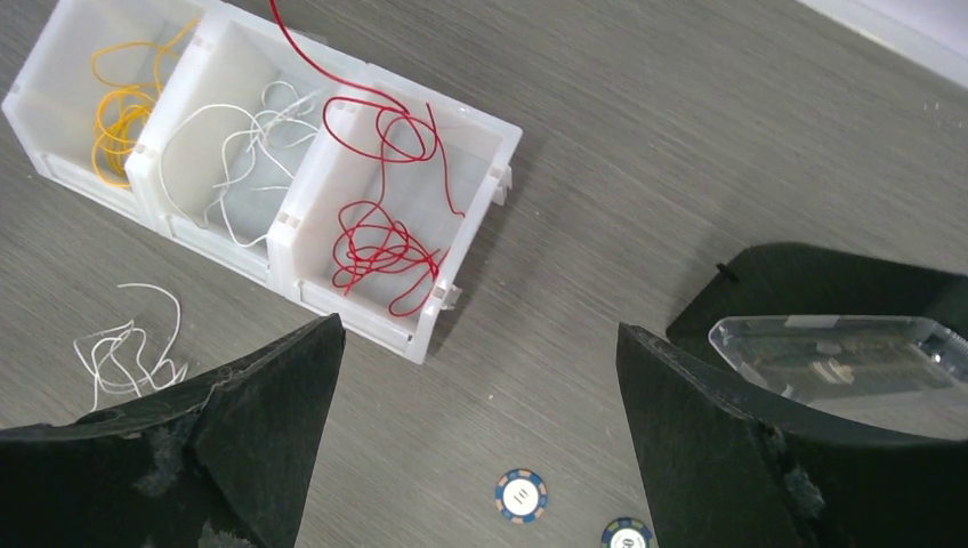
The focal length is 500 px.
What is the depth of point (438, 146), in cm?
41.6
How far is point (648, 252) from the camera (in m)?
0.397
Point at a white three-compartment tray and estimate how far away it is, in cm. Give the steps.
Position in the image: (233, 56)
Endpoints: (202, 255), (310, 39)
Span in the image = sqrt((310 - 202)^2 + (255 - 39)^2) = 241 px
Real span ≈ 18.3 cm
Distance = focal length * real span / span in the image = 500 * 18.3 / 241 = 38.0 cm
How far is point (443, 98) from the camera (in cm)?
34.1
